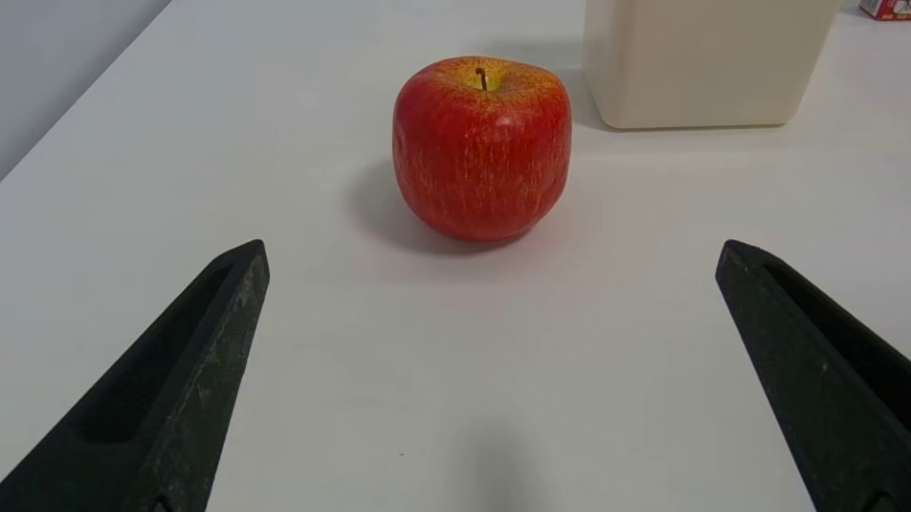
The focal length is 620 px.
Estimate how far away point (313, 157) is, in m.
0.335
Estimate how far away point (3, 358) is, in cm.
23.3
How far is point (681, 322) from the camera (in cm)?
23.4
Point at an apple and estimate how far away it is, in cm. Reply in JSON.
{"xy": [483, 148], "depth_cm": 22.6}
